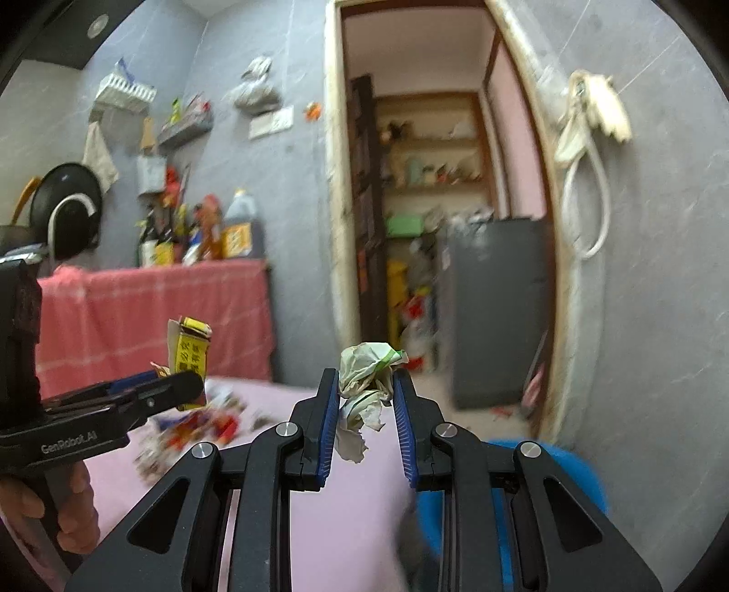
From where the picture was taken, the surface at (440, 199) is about 195cm away.
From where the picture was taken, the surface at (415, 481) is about 6cm away.
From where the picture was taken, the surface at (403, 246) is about 183cm away.
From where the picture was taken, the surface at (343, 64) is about 77cm away.
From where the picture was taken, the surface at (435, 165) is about 191cm away.
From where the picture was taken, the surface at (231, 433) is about 31cm away.
